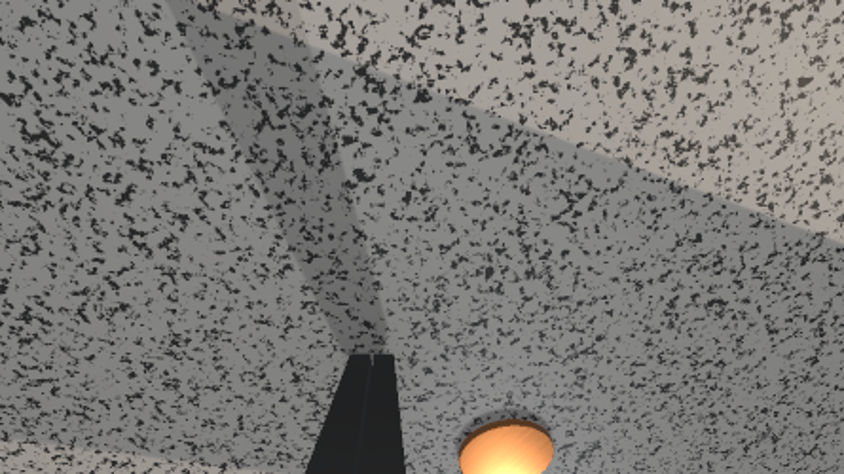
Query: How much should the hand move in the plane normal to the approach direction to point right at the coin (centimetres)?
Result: About 2.9 cm to the right and 2.9 cm down.
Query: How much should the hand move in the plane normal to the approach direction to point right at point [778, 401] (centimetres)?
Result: About 9.4 cm to the right and 1.9 cm down.
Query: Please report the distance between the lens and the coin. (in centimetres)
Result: That's 14.7 cm.
